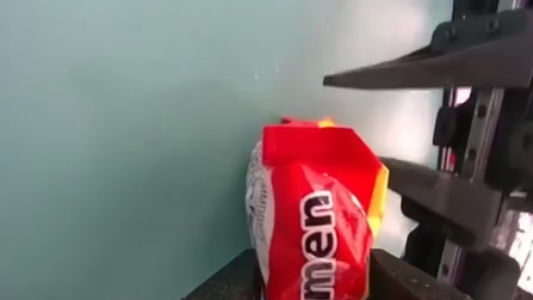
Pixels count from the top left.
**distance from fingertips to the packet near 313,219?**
2.7 centimetres

